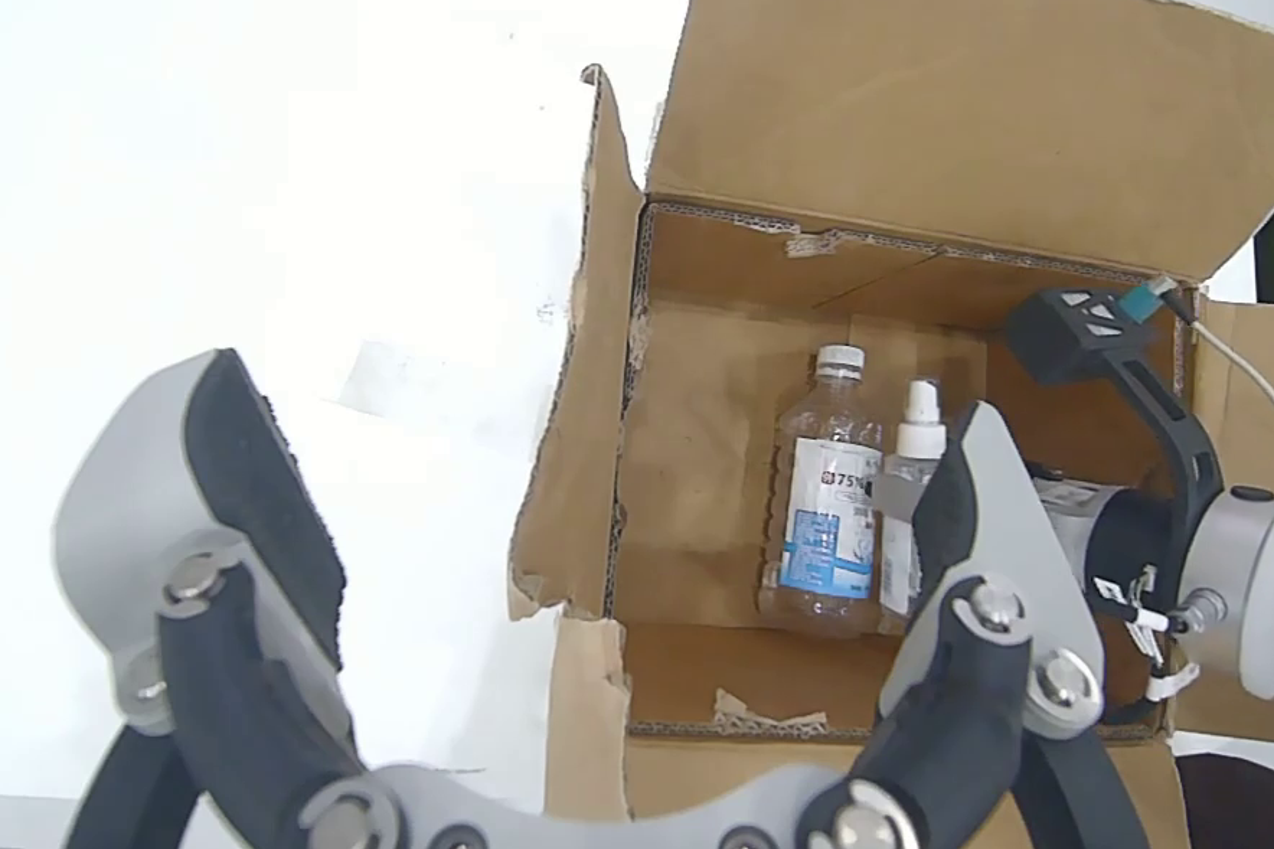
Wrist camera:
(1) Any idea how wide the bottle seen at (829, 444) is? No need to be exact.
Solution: Roughly 6 centimetres.
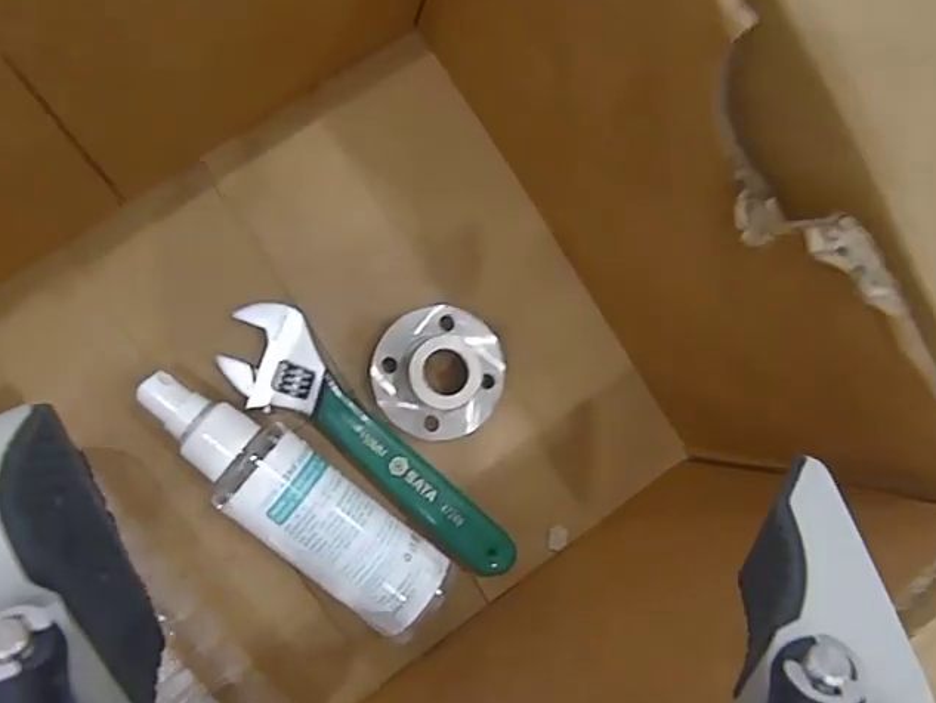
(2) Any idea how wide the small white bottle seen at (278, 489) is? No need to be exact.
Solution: Roughly 4 centimetres.
